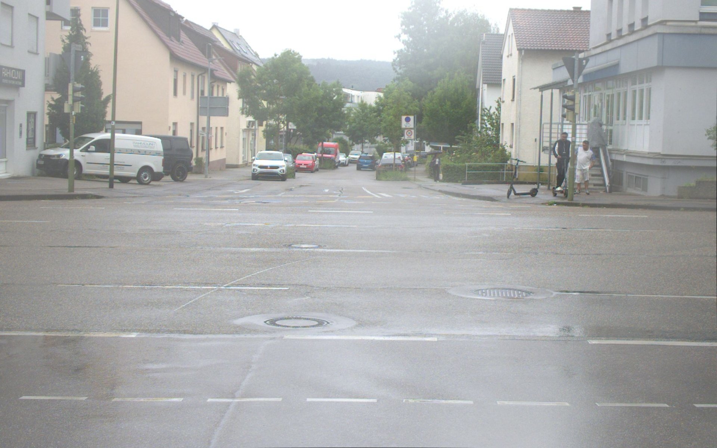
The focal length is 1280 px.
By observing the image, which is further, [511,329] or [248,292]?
[248,292]

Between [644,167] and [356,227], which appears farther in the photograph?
[644,167]

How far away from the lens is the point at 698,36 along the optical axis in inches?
1455

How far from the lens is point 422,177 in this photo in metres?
77.7

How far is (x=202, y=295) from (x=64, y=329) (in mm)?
2487

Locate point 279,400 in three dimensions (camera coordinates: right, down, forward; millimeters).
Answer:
(-565, 1323, 9409)

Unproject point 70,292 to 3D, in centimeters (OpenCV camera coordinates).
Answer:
(-352, 89, 1576)

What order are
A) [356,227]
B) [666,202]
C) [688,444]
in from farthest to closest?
1. [666,202]
2. [356,227]
3. [688,444]

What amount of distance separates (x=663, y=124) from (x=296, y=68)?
138 feet

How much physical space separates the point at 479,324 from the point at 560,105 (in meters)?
61.8

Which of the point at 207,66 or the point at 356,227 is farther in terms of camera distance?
the point at 207,66

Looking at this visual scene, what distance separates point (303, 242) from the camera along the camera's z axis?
2204 centimetres

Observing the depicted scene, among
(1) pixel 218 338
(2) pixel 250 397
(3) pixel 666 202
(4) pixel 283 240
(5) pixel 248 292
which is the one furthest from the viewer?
(3) pixel 666 202

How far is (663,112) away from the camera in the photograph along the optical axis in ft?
128

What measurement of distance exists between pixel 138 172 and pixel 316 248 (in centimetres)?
2776

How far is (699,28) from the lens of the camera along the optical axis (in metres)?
36.9

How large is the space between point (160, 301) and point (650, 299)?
237 inches

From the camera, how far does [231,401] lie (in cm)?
948

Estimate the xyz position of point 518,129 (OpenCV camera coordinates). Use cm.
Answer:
(996, -546, 7821)

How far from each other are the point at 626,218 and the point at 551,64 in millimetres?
47586

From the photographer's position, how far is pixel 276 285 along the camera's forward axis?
16.9m

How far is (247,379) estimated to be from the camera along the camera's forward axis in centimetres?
1045

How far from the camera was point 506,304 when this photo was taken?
15.1 m
